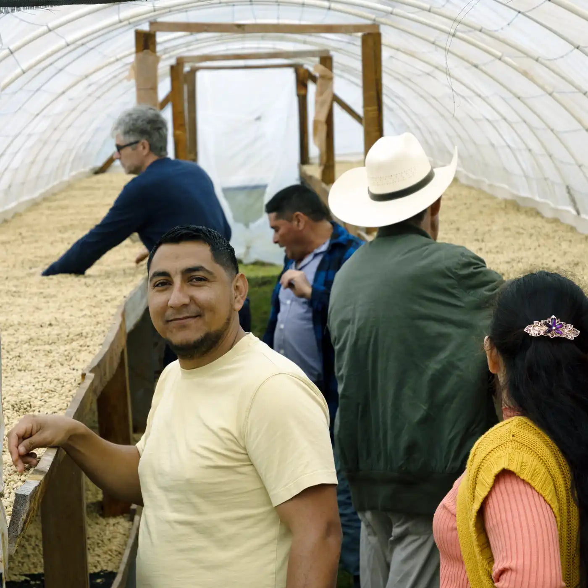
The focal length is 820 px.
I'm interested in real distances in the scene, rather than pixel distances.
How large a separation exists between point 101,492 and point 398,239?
2881 millimetres

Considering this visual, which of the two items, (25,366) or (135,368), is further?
(135,368)

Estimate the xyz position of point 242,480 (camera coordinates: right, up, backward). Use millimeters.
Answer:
(-109, -396, -1743)

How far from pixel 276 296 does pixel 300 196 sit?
0.56 meters

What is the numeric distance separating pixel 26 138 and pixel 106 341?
682 centimetres

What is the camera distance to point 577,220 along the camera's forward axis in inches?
275

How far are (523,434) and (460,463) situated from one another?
945 mm

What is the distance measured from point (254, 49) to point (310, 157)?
290cm

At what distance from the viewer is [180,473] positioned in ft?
5.80

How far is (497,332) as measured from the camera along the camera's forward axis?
1.64 m

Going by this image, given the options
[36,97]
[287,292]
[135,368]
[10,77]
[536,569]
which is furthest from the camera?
[36,97]

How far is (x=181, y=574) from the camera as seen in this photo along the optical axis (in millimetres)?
1771

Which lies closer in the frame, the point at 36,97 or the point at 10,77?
the point at 10,77

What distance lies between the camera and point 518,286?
1.66 metres

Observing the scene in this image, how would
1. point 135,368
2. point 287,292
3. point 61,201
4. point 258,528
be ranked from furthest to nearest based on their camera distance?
point 61,201
point 135,368
point 287,292
point 258,528

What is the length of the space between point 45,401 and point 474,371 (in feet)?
5.02

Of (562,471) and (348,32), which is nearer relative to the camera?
(562,471)

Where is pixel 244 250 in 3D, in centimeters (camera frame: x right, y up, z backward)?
(-70, 62, -1157)

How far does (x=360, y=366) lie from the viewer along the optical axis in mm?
2578

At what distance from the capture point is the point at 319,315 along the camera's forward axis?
390 centimetres

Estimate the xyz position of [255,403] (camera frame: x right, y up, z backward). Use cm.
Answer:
(-8, -23, -171)

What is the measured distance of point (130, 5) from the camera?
724 cm

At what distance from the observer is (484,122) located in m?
9.87
